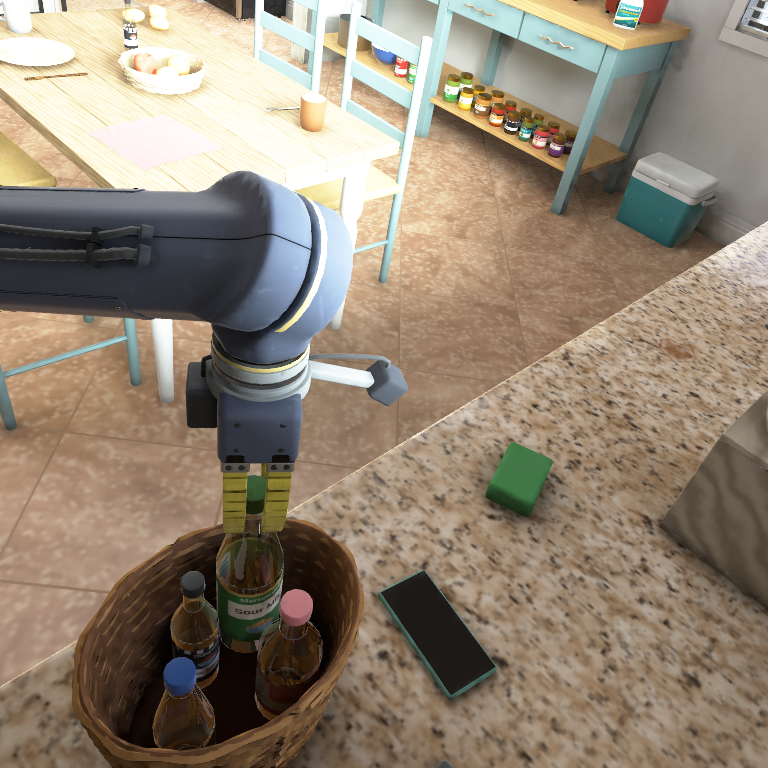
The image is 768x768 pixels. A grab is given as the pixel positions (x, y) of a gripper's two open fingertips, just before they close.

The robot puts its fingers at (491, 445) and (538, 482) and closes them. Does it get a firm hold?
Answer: No

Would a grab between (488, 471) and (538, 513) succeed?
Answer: Yes

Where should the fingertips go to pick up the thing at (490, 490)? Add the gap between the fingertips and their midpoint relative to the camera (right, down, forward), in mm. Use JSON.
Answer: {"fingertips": [[489, 469], [546, 496]], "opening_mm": 87, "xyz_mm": [188, 140, 975]}

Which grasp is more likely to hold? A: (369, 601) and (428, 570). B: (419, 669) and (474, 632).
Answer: B

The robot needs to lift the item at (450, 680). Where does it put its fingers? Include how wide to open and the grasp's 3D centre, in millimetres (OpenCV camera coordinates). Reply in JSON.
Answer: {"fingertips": [[403, 651], [465, 615]], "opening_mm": 90, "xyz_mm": [59, 285, 792]}

